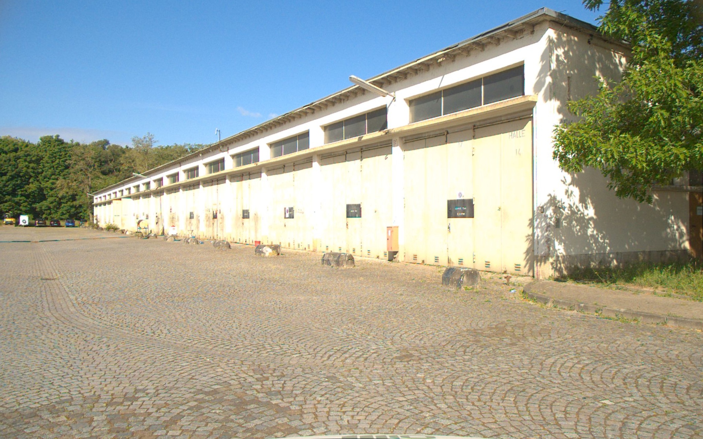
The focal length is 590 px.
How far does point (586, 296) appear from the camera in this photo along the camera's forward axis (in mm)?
10509

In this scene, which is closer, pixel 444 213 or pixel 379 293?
pixel 379 293

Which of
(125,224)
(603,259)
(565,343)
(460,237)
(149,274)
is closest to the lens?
(565,343)

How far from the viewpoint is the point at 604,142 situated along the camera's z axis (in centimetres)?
1041

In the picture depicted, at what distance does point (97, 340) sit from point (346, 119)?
14965 millimetres

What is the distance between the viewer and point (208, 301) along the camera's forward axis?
443 inches

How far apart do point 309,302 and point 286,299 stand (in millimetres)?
737

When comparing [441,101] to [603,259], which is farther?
[441,101]

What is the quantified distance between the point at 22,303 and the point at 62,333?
3.95 m

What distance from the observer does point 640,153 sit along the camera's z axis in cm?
972

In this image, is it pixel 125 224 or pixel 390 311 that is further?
pixel 125 224

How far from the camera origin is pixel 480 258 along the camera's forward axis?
15.3 meters

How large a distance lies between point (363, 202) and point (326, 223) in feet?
10.1

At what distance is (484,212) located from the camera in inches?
594

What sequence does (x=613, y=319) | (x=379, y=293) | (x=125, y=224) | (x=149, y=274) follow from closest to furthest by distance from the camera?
(x=613, y=319) → (x=379, y=293) → (x=149, y=274) → (x=125, y=224)

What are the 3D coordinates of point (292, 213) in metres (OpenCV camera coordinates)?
(-2.90, -0.13, 26.24)

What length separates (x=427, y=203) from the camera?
681 inches

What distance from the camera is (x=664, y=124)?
901 centimetres

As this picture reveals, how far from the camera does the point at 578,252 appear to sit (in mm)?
13431

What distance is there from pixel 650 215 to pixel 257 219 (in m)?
19.8

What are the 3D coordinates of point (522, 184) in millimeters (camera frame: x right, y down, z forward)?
(3895, -706, 13933)

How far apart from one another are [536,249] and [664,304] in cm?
397

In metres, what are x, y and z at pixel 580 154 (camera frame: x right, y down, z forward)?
(4.08, -1.07, 10.82)
